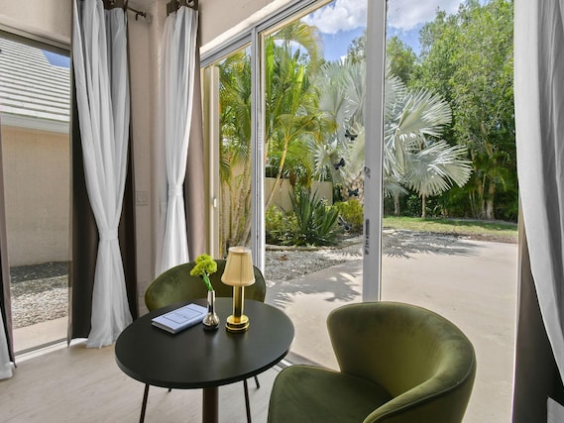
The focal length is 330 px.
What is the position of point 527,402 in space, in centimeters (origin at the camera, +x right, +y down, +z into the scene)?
(81, 63, 109)

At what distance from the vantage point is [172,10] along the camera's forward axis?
2.66 m

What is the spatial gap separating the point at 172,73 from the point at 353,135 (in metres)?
1.64

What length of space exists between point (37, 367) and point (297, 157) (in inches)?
90.7

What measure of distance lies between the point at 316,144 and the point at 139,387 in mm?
1888

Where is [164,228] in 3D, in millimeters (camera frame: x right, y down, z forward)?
(-1003, 143, 2791)

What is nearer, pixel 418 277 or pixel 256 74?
pixel 418 277

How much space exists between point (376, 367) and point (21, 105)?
9.69 feet

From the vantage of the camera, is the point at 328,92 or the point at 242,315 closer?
the point at 242,315

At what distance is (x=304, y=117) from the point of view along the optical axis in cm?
216

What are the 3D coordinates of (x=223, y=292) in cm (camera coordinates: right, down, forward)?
(-37, 52, 209)

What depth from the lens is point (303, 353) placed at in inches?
88.1

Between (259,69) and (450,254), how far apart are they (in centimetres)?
178

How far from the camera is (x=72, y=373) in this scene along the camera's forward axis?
2179 millimetres

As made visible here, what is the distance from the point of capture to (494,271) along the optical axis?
1.44m

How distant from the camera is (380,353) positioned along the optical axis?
138 centimetres

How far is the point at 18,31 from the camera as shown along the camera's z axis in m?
2.38

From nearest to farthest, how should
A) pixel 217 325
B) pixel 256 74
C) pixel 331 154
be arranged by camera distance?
pixel 217 325
pixel 331 154
pixel 256 74

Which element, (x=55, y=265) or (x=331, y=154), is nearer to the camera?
(x=331, y=154)

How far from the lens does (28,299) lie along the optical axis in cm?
252

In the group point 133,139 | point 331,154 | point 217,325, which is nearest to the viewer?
point 217,325

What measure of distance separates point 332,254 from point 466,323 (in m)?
0.78

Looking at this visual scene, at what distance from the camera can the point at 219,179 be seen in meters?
2.92
